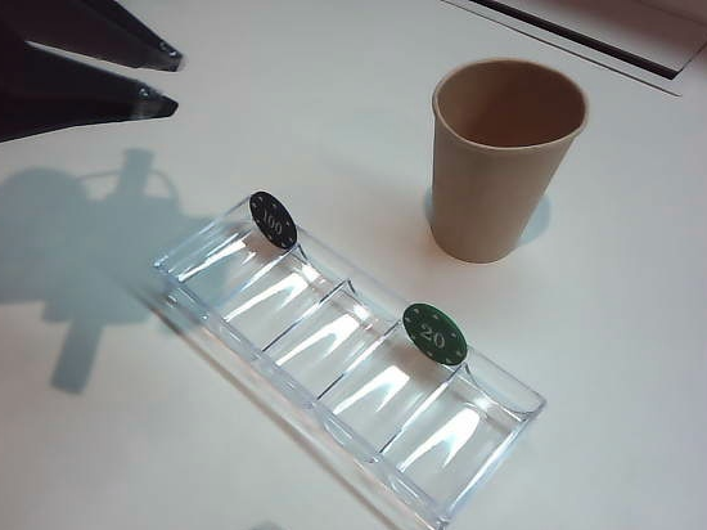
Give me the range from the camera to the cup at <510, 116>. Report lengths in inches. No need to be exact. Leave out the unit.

13

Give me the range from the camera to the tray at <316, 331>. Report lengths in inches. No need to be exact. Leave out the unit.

13

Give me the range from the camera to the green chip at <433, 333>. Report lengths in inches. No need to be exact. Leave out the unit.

12

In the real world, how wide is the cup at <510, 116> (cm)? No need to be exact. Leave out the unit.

6

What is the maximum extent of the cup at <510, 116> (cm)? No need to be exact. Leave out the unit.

10

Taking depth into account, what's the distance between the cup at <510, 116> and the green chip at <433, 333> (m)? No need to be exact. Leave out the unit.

0.13

